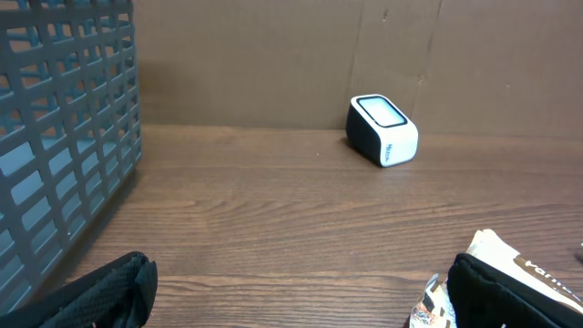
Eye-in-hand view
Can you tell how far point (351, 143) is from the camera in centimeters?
About 58.3 cm.
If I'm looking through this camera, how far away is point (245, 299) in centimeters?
About 27.4 cm.
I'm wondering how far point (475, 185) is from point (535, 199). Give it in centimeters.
About 8.3 cm.
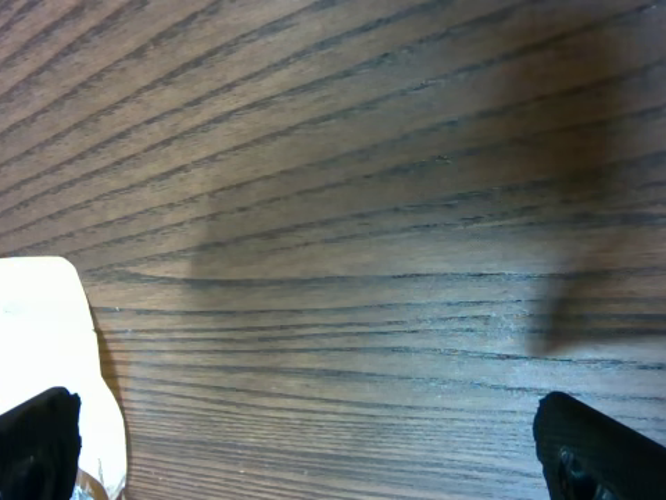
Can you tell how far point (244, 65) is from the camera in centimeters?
About 10.1 cm.
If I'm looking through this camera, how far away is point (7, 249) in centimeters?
About 15.7 cm.
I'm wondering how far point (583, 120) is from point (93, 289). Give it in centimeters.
About 14.9 cm.
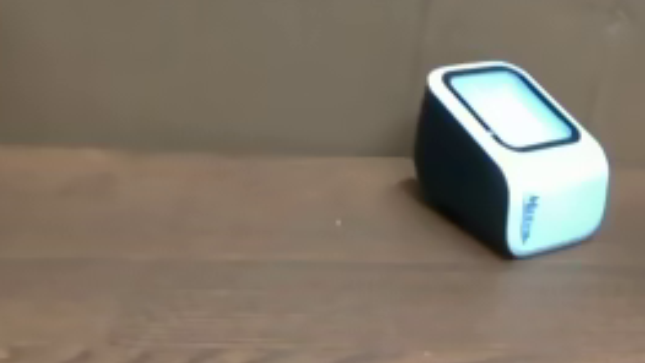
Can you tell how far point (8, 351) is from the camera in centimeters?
About 37.8 cm.
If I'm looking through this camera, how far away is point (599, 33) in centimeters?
About 62.7 cm.
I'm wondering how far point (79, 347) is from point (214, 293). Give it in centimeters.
About 8.5 cm.
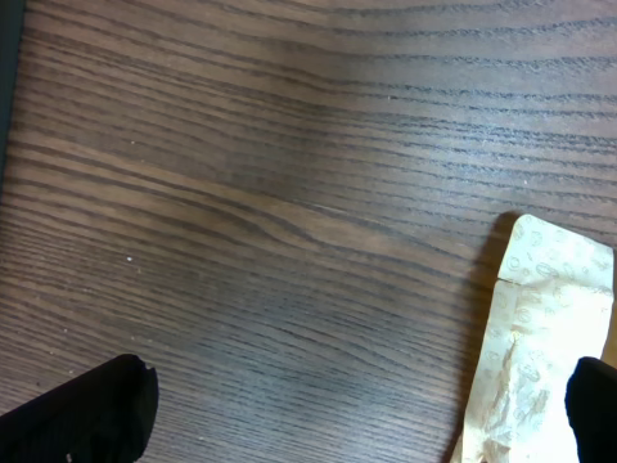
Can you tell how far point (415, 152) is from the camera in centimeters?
About 16.5 cm.
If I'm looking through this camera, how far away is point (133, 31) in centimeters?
About 17.2 cm.
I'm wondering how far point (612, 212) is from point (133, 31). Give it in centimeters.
About 20.6 cm.
